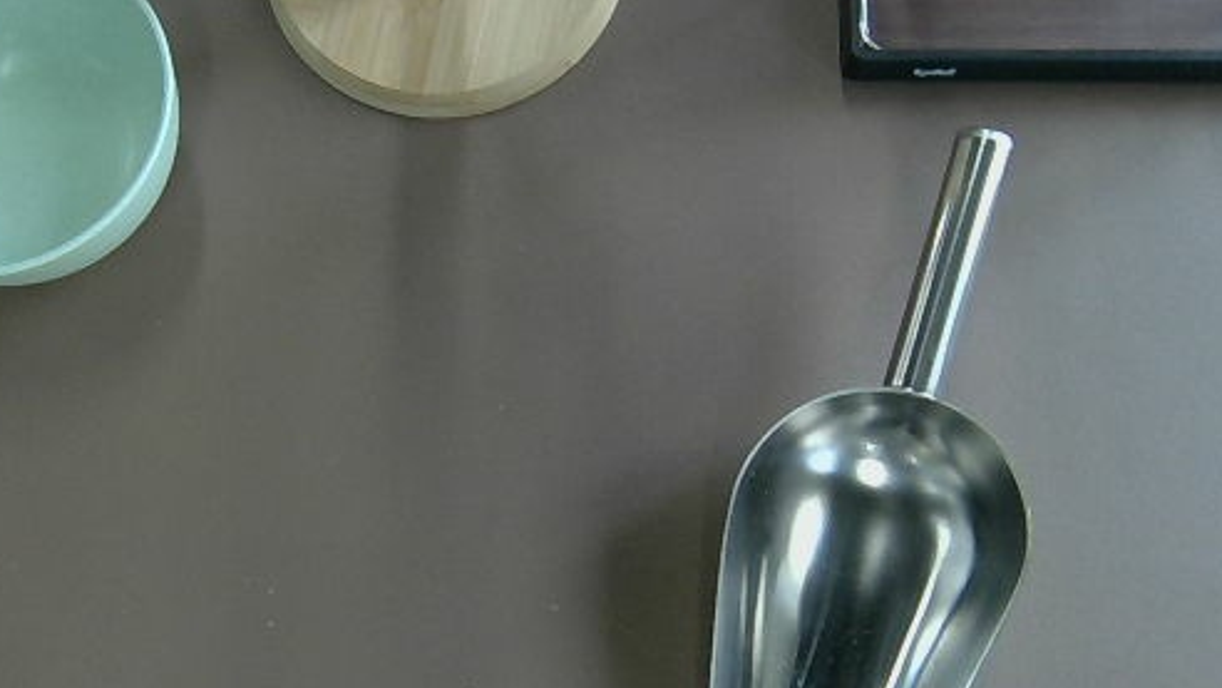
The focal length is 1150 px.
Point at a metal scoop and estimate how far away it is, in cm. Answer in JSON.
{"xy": [873, 545], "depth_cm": 39.8}
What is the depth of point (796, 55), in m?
0.459
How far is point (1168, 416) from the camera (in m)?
0.420
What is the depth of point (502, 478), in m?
0.432
